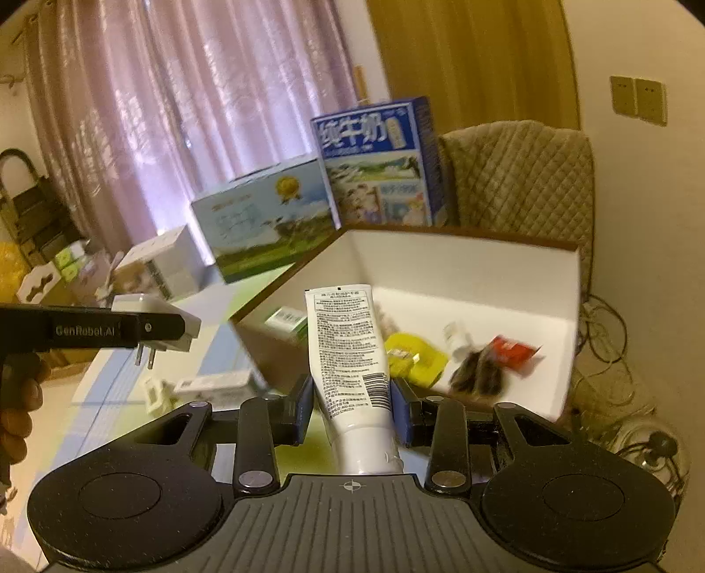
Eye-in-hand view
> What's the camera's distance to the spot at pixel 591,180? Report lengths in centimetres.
64 cm
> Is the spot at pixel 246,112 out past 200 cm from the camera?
No
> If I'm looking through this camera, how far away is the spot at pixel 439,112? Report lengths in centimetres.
62 cm
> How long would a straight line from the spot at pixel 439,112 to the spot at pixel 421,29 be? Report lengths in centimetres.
20 cm
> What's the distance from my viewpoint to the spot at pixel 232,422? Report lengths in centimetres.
9 cm
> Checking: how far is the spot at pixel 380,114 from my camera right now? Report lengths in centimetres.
52 cm
